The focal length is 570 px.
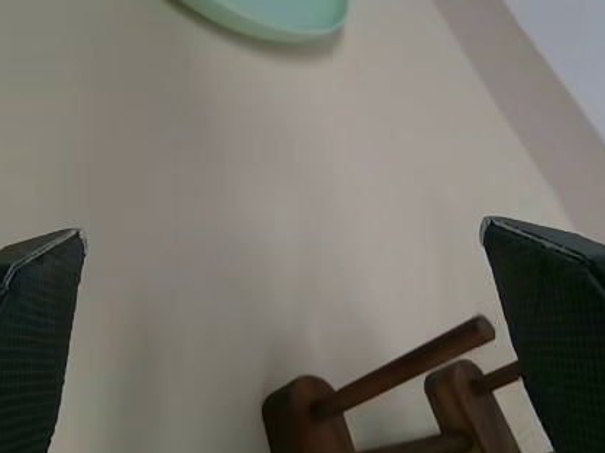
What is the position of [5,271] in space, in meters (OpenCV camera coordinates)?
(-0.038, 0.006, 0.069)

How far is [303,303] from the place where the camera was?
0.876 feet

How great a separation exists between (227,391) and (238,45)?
215 mm

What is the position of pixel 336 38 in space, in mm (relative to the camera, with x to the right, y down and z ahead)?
(25, -140, 426)

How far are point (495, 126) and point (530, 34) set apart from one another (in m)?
0.270

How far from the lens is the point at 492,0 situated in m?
0.711

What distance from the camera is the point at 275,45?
0.370m

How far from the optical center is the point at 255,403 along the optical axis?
0.227 metres

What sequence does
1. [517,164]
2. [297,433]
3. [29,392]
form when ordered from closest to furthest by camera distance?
[29,392]
[297,433]
[517,164]

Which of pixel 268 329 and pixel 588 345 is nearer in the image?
pixel 588 345

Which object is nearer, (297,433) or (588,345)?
(588,345)

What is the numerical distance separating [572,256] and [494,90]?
0.511 m

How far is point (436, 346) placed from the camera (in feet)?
0.552

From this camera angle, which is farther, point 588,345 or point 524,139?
point 524,139

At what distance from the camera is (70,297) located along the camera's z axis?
9.2 centimetres

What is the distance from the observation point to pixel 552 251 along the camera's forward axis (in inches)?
3.35

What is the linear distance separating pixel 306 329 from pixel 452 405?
0.241 feet

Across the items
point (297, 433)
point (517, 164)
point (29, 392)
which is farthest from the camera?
point (517, 164)

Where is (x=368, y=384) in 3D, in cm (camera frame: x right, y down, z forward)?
(2.1, 5.1, 19.2)

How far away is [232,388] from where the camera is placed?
224mm

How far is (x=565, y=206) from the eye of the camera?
0.505 metres

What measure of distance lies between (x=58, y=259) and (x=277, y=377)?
0.548ft

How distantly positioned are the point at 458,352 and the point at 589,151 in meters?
0.524
